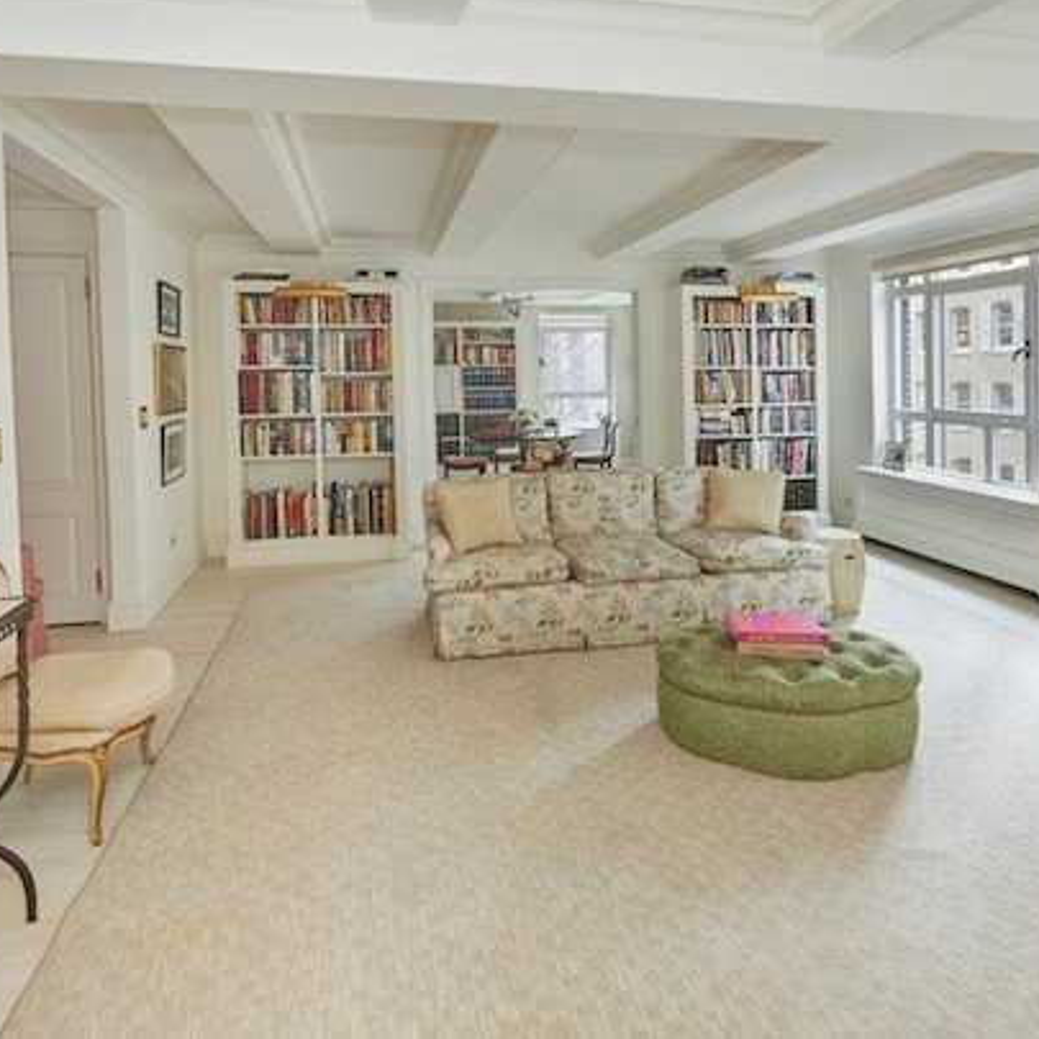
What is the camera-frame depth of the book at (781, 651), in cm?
352.5
